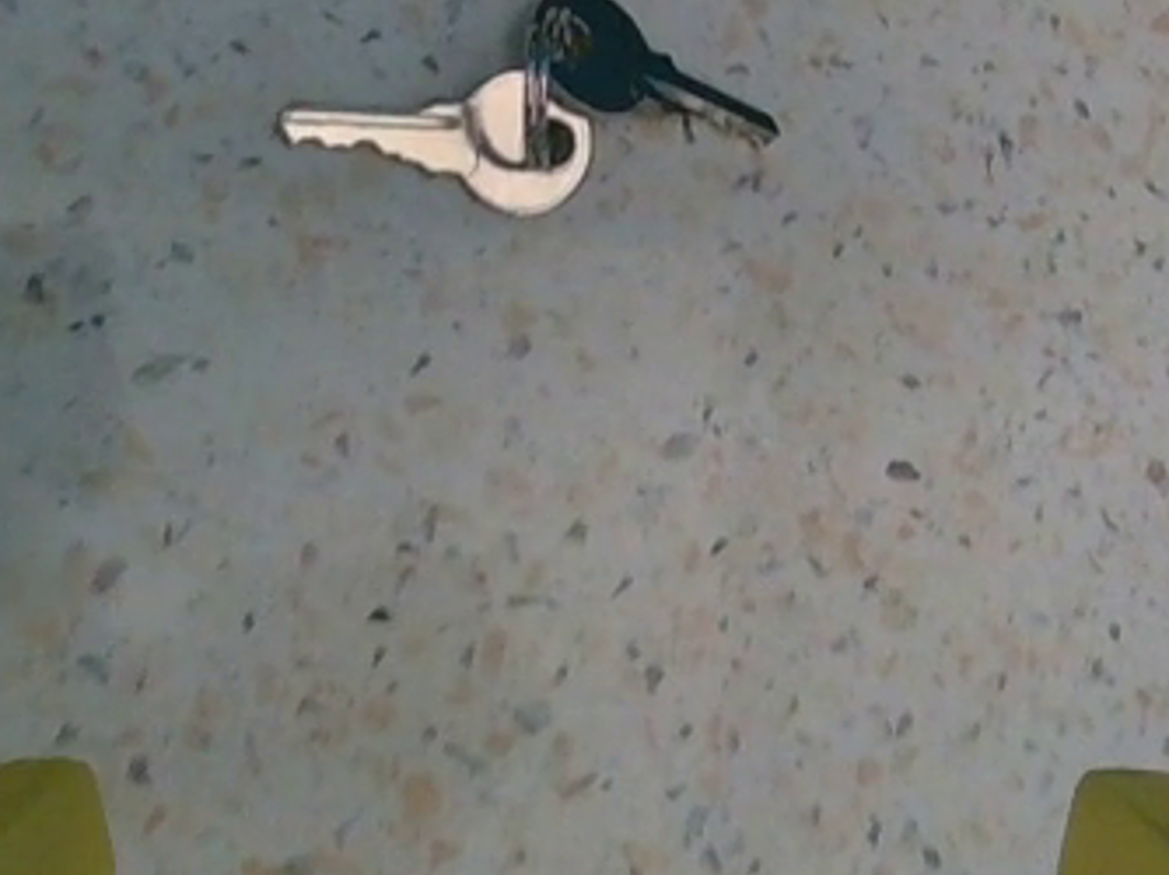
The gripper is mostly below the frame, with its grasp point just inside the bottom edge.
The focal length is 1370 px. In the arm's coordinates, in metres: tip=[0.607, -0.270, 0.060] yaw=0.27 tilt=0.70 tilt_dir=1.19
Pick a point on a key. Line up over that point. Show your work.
Key: pixel (600, 57)
Spot straight below the gripper: (394, 720)
Gap right in the image: about 0.019 m
Gap up in the image: about 0.064 m
Image right, in the arm's axes = (cos(yaw), sin(yaw)) = (cos(0.27), sin(0.27)) = (0.964, 0.267)
Image up, in the arm's axes = (-sin(yaw), cos(yaw)) = (-0.267, 0.964)
Move = gap right * image right + gap up * image up = 0.019 * (0.964, 0.267) + 0.064 * (-0.267, 0.964) = (0.001, 0.067) m
Goal = tip + move = (0.607, -0.270) + (0.001, 0.067) = (0.608, -0.203) m
Length of the move = sqrt(0.001^2 + 0.067^2) = 0.067 m
Already lined up (within 0.02 m)? 0.067 >= 0.02, so no
